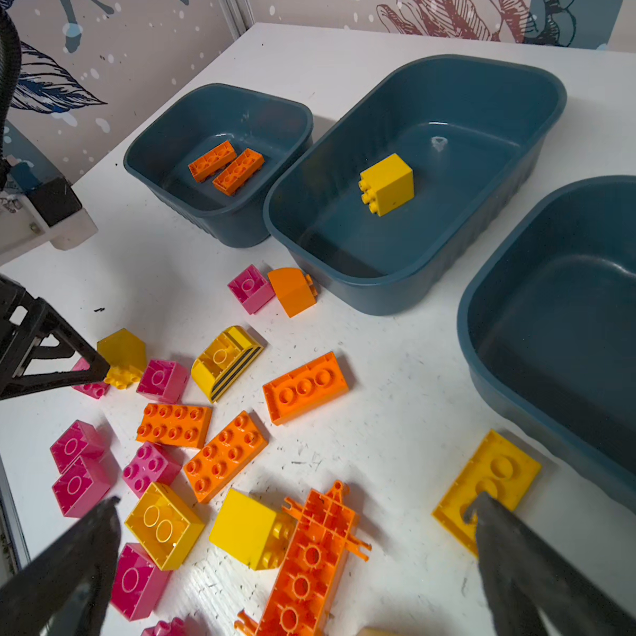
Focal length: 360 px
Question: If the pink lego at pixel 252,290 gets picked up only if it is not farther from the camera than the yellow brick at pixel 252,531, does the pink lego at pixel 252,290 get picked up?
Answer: no

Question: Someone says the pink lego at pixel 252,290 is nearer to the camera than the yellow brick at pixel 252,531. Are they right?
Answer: no

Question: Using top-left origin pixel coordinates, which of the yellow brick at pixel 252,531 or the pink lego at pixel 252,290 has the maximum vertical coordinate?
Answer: the yellow brick

